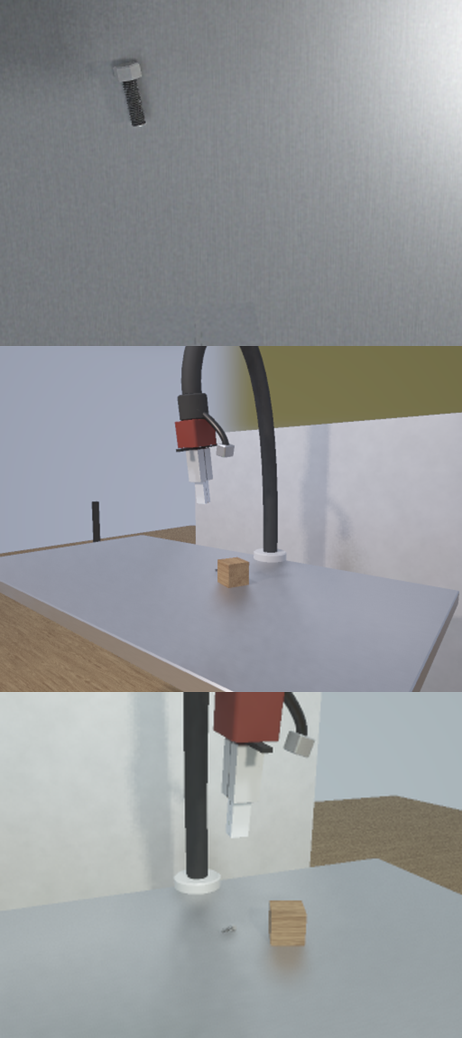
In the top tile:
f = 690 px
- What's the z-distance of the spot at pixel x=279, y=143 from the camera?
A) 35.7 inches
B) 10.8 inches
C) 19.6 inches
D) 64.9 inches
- B
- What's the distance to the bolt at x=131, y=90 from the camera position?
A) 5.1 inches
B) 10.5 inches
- B
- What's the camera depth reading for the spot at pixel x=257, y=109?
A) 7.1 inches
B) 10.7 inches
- B
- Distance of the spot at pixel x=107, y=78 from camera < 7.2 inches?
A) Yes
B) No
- B
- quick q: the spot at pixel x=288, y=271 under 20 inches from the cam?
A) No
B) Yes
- B
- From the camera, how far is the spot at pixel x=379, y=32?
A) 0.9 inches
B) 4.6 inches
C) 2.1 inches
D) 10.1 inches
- D
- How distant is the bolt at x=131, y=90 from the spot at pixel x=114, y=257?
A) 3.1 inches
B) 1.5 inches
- A
